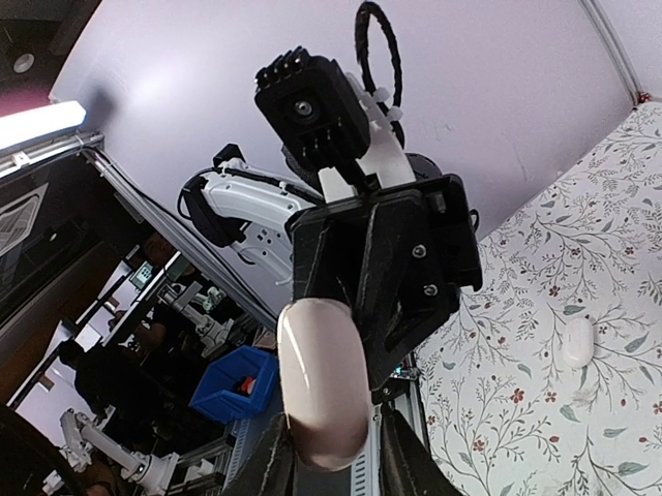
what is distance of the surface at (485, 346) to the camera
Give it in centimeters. 46.5
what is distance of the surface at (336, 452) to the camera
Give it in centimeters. 8.6
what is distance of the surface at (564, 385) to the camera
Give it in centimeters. 32.6
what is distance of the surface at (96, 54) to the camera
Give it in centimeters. 57.9
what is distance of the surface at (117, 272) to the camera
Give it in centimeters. 369.5
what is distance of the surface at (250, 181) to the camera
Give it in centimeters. 40.1
